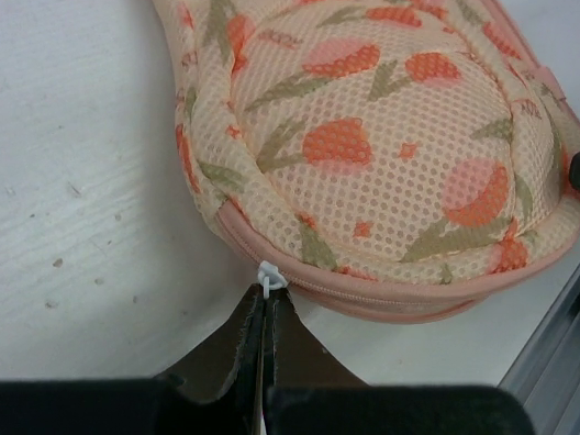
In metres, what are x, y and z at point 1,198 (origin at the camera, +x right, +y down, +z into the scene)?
(-0.102, -0.007, 0.154)

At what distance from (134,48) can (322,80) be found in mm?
90

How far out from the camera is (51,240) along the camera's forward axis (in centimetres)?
15.9

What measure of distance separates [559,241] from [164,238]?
0.156m

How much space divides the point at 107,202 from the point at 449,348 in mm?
193

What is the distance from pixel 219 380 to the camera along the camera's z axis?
0.074m

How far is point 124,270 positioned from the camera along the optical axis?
170 millimetres

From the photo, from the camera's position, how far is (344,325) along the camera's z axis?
0.214 metres

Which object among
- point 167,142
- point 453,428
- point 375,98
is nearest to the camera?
point 453,428

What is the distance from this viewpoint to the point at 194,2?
17.7cm

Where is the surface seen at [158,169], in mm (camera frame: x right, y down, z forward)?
(-56, -20, 186)

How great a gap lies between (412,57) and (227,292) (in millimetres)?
123

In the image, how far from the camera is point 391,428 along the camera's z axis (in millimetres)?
34

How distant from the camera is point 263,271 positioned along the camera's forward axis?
0.136 m

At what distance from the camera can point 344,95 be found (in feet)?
0.533

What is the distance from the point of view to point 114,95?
18.6 centimetres

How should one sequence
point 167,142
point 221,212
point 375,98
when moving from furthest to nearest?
point 167,142
point 375,98
point 221,212

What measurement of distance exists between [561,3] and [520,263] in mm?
397

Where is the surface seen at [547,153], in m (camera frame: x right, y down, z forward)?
(0.102, -0.026, 0.171)

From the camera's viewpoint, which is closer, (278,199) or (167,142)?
(278,199)

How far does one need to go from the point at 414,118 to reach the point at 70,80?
0.138 m

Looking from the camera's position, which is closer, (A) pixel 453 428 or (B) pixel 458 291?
(A) pixel 453 428

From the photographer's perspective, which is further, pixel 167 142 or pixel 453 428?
pixel 167 142
